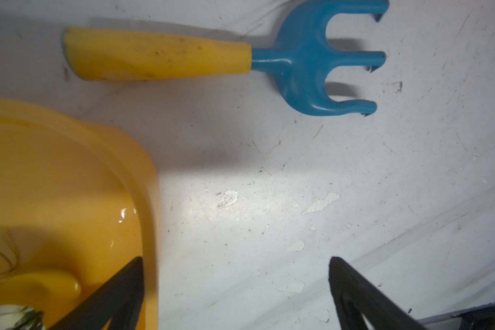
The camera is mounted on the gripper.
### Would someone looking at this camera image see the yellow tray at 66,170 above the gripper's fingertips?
yes

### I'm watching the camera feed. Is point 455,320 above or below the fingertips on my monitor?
below

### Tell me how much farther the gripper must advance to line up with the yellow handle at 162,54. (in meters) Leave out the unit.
0.056

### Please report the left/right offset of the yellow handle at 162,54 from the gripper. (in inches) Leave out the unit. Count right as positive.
-1.7

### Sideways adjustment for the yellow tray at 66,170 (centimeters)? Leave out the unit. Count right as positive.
-11.8

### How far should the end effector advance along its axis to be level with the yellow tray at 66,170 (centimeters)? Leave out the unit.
4.6

